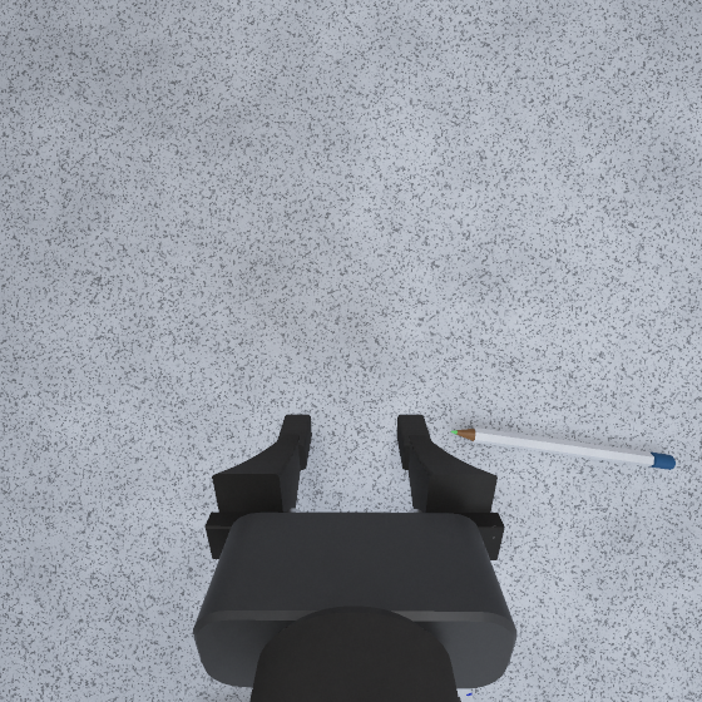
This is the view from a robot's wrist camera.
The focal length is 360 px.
camera to pixel (158,622) distance pls
A rough figure will do. That's 0.20 meters.
distance camera the pencil @ (568,448)
A rough figure will do. Depth: 0.19 meters.
Estimate the camera's range to pixel (181,369). A rough figure will do. That's 0.20 meters.
I'd like the distance from the camera to pixel (125,29). A rough figure will do. 0.21 meters or so.
